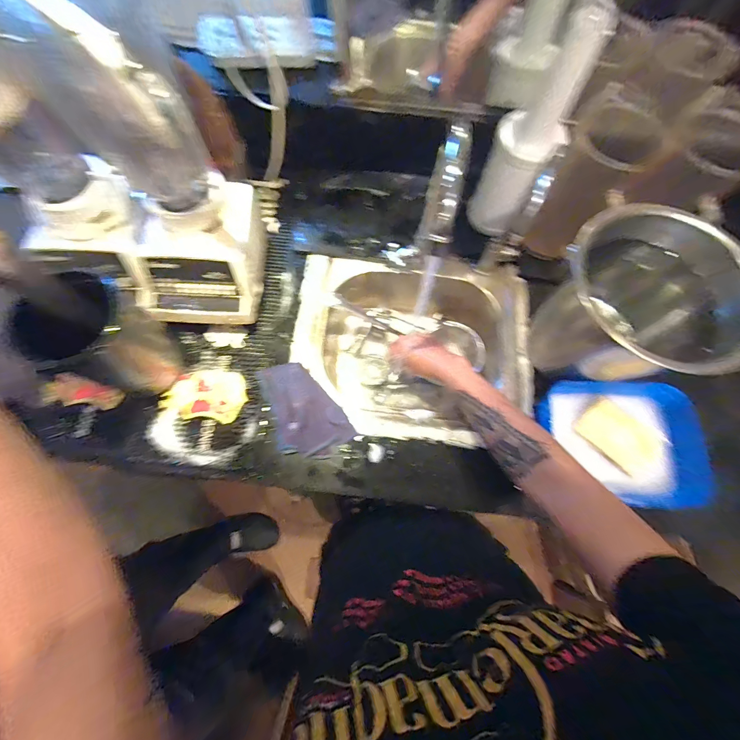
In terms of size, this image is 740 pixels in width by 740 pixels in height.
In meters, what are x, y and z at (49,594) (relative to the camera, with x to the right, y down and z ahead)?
(-0.229, 0.160, 0.231)

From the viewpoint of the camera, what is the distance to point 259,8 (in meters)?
0.531

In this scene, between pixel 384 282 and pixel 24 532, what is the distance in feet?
2.114

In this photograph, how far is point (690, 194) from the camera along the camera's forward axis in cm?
48.1

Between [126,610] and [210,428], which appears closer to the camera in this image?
[126,610]

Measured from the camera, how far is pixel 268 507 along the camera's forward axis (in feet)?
4.325

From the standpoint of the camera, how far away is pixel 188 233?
1.592 feet

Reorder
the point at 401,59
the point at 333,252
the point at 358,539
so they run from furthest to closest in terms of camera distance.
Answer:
the point at 401,59, the point at 333,252, the point at 358,539

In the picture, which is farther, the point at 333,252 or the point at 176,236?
the point at 333,252

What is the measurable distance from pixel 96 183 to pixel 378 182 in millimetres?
479

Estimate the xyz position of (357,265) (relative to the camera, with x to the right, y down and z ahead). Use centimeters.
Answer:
(-2.4, -19.6, 61.9)

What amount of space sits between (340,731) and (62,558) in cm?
23.4

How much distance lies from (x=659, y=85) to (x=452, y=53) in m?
0.488

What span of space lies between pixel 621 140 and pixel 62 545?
0.885m

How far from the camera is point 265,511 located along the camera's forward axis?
1.306 metres

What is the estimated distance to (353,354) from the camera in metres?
0.696

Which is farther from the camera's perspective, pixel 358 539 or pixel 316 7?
pixel 316 7

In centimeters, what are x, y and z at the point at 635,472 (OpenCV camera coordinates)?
(38.0, 14.8, 47.6)

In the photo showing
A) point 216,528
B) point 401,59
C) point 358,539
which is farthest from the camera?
point 216,528

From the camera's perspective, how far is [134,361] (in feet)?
1.503

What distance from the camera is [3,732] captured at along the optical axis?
0.189 metres

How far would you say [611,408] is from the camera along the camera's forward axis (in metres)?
0.502

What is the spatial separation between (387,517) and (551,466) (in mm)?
232
